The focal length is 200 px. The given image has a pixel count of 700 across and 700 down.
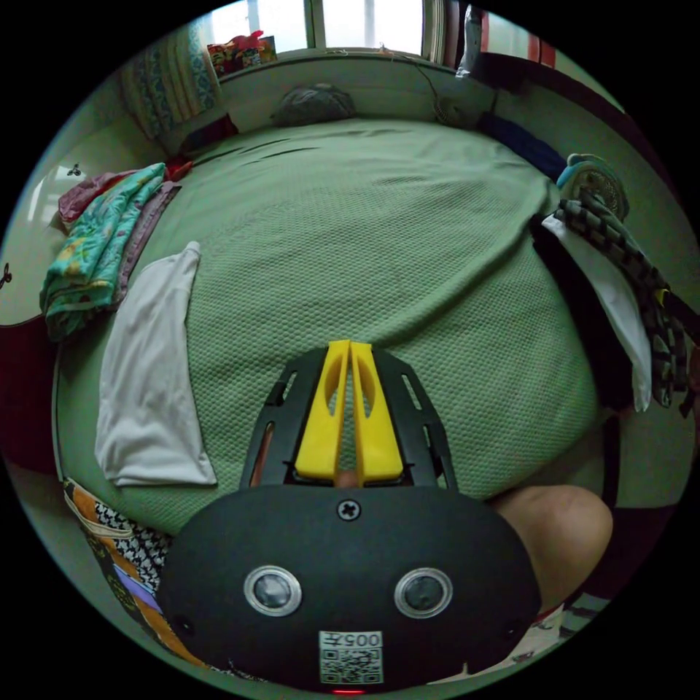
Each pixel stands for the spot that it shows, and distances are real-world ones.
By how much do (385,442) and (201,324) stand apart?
0.24 m

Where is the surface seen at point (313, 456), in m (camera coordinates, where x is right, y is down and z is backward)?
(-0.014, 0.035, -0.066)

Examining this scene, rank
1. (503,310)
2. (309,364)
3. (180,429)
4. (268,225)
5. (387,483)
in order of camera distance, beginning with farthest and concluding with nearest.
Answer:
(268,225)
(503,310)
(180,429)
(309,364)
(387,483)

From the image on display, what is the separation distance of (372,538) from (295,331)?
186mm

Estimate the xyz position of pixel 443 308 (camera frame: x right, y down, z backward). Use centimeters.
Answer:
(10.0, -5.2, -20.8)

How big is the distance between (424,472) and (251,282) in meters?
0.25

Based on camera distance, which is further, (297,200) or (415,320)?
(297,200)

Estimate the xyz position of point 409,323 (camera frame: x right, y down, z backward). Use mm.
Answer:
(59, -33, -203)

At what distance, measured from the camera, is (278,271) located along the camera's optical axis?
220mm

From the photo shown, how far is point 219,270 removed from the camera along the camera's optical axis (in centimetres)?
22.5

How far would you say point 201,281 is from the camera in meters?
0.22

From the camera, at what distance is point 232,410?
0.18m

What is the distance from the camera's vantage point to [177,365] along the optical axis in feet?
0.59

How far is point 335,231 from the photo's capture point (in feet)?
0.79

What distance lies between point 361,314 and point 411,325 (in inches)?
2.08

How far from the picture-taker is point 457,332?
205 millimetres

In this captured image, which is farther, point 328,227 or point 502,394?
point 328,227

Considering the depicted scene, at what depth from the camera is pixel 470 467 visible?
164mm

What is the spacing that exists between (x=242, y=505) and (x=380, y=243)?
276mm

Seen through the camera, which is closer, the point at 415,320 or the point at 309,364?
the point at 309,364

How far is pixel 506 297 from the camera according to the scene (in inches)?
8.42

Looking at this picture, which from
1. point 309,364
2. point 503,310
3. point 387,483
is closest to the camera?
point 387,483

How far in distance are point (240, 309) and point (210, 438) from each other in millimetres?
147
